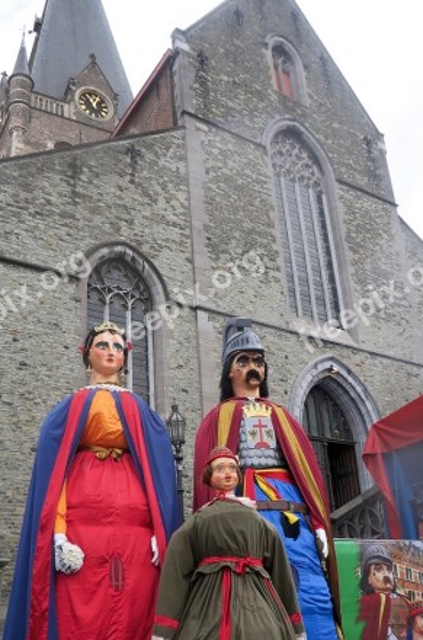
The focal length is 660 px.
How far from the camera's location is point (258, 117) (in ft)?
51.1

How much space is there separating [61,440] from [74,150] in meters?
9.40

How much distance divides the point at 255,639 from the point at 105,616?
0.83 meters

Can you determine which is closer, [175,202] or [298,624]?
[298,624]

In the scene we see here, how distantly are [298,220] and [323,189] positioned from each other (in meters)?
1.42

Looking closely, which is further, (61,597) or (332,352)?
(332,352)

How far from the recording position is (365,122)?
18.3m

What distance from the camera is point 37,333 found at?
10.3m

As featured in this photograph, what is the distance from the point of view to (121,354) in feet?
13.9

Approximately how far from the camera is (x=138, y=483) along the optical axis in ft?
12.3

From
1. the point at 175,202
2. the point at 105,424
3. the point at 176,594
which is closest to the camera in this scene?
the point at 176,594

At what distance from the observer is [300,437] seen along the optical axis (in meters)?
4.12

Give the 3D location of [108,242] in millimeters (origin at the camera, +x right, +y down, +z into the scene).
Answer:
(-1814, -1361, 11732)

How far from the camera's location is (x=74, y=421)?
3.78 meters

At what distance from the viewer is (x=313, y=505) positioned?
3877 mm

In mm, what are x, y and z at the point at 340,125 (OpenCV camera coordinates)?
(3393, -5075, 17569)

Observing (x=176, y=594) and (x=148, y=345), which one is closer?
(x=176, y=594)

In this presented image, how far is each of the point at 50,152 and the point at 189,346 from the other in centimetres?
423

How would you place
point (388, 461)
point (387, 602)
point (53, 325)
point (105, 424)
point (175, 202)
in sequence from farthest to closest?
point (175, 202) → point (53, 325) → point (388, 461) → point (387, 602) → point (105, 424)

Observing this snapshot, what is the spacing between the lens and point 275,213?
48.0 feet

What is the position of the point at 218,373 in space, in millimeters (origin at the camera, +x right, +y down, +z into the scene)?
(130, 946, 11724)

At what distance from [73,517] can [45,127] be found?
91.3ft

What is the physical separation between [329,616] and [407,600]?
204 centimetres
